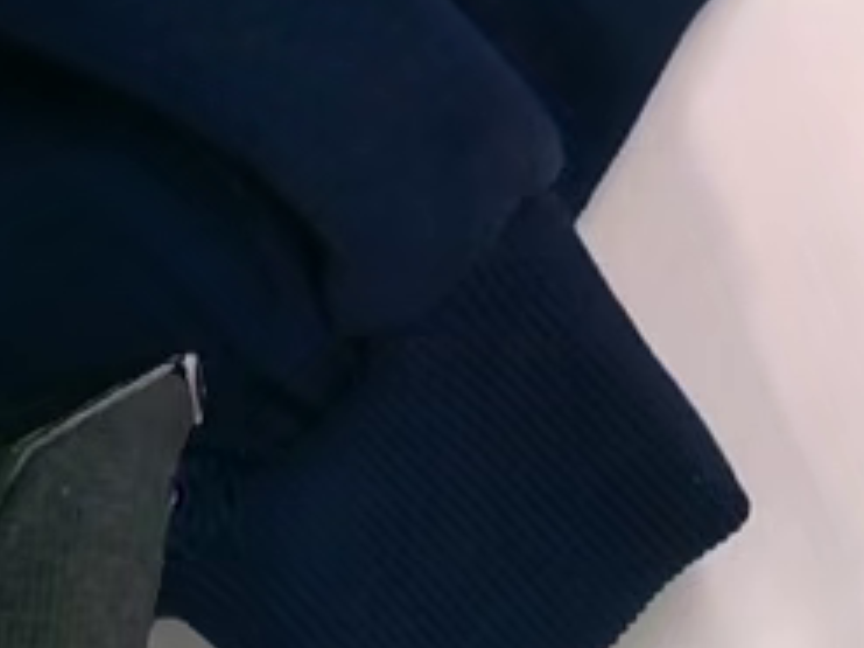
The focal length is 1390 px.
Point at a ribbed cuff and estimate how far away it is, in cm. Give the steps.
Position in the image: (428, 569)
Edge pixels: (348, 397), (608, 647)
Apparent span = sqrt((608 - 348)^2 + (647 - 397)^2) = 361 px
Real span ≈ 3.9 cm
Depth = focal length * real span / apparent span = 1390 * 3.9 / 361 = 15.0 cm
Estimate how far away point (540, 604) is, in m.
0.15
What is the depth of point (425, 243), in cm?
14.4
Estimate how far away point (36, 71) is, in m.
0.14
